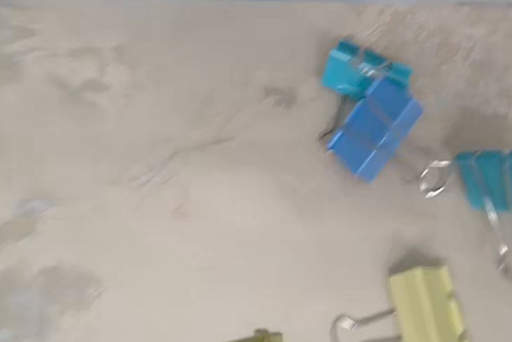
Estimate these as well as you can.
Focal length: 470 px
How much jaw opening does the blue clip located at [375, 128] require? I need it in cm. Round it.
3 centimeters
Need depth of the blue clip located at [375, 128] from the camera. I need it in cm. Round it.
27 centimeters
